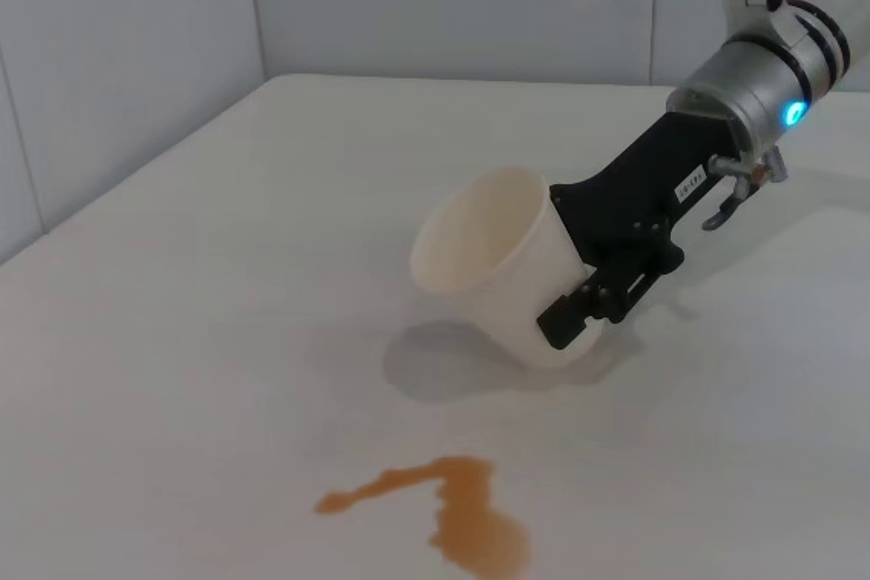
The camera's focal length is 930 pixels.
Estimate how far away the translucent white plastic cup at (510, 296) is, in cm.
45.1
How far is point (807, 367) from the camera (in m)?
0.462
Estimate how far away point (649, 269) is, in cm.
43.1
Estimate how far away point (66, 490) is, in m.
0.391
